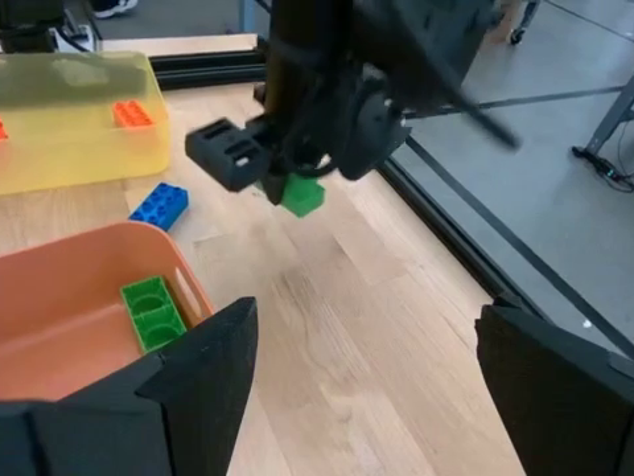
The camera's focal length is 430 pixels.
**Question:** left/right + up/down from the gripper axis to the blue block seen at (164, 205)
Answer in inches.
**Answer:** You'd move 6.5 in left and 2.4 in down.

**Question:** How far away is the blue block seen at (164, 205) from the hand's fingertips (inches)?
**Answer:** I'd put it at 14.0 in.

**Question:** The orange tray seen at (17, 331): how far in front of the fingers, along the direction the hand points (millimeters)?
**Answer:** About 170 mm along the axis.

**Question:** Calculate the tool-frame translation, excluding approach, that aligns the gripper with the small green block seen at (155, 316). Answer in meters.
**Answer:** Move 0.133 m left and 0.106 m down.

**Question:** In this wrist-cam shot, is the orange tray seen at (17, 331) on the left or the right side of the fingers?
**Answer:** Left for the orange tray seen at (17, 331).

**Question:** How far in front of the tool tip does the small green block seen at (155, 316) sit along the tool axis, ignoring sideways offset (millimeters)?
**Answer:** Roughly 176 mm ahead of the tips.

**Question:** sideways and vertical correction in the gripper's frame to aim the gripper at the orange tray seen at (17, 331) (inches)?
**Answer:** You'd move 9.2 in left and 4.6 in down.

